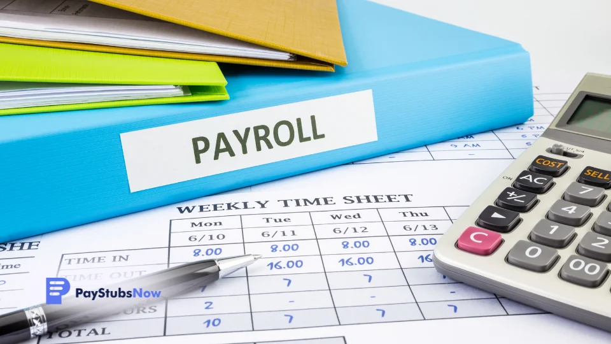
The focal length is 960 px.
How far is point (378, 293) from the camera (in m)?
0.299
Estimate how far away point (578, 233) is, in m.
0.301
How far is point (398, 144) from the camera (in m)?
0.388
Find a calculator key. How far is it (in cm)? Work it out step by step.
Position in the image: (532, 256)
Opposite edges: (507, 254), (557, 260)
Size in the image = sqrt((557 - 507)^2 + (260 - 254)^2) = 50 px
Actual size ≈ 1.5 cm
Depth = focal length * actual size / size in the image = 960 * 1.5 / 50 = 28.8 cm
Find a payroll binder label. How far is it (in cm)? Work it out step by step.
Position in the image: (247, 139)
Opposite edges: (126, 162), (375, 114)
Size in the image = sqrt((375 - 126)^2 + (162 - 114)^2) = 254 px
Actual size ≈ 9.3 cm
Depth = focal length * actual size / size in the image = 960 * 9.3 / 254 = 35.1 cm
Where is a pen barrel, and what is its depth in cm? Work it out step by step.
Position in the image: (119, 304)
Opposite edges: (3, 343), (217, 268)
Size in the image = sqrt((217 - 3)^2 + (343 - 268)^2) = 227 px
Actual size ≈ 6.9 cm
Depth = focal length * actual size / size in the image = 960 * 6.9 / 227 = 29.2 cm
